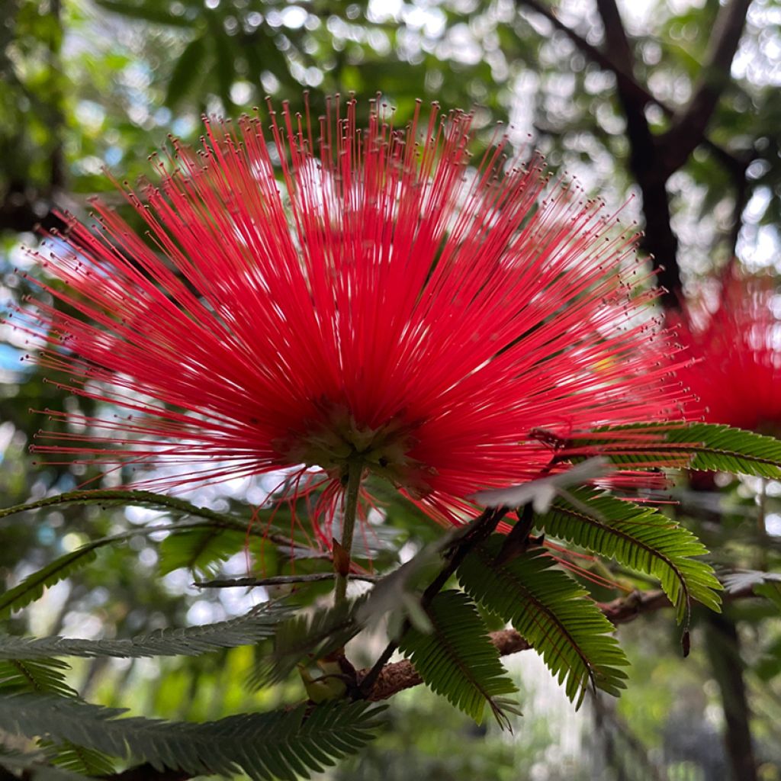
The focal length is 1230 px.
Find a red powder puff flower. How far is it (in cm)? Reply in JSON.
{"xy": [350, 312], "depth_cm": 13.7}
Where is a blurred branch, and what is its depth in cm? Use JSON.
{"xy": [515, 642], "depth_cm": 14.2}
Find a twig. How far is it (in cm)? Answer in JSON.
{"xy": [279, 580], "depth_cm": 13.0}
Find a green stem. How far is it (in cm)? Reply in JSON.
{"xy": [349, 522], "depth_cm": 13.3}
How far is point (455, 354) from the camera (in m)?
0.137
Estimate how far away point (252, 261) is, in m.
0.141
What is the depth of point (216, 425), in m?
0.144
